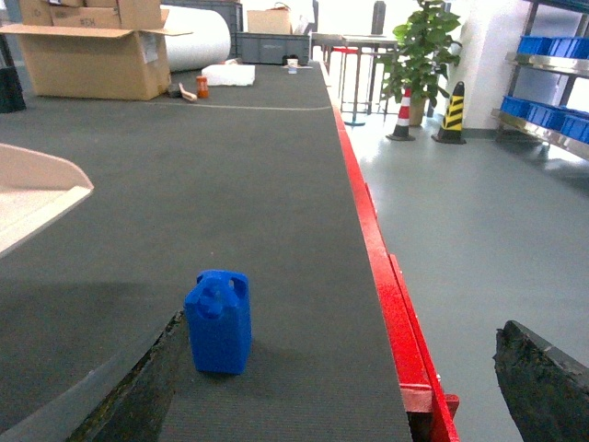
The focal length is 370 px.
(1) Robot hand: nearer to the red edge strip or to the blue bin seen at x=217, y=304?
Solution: The blue bin
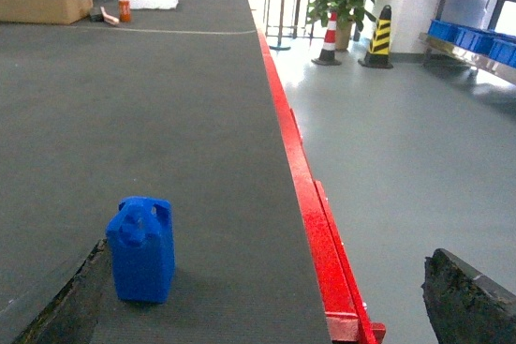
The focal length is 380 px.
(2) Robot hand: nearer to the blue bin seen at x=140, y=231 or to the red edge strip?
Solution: The blue bin
